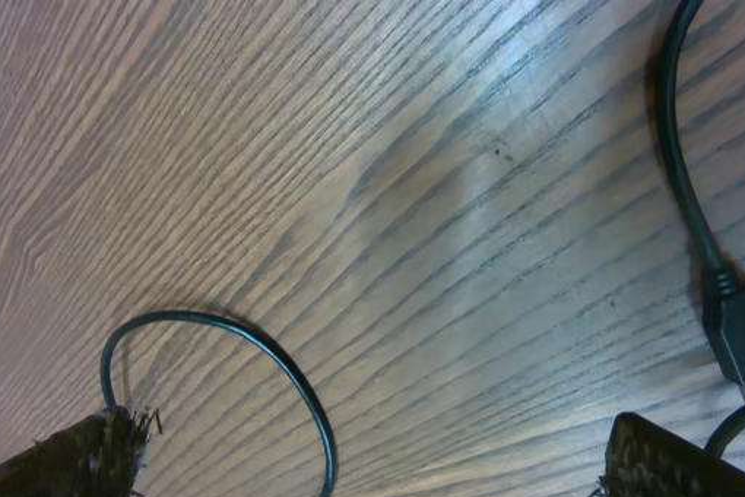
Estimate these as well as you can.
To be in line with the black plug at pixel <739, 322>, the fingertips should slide 4 inches right.
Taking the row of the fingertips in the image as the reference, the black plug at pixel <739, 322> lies above it.
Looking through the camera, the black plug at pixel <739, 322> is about 5 inches away.
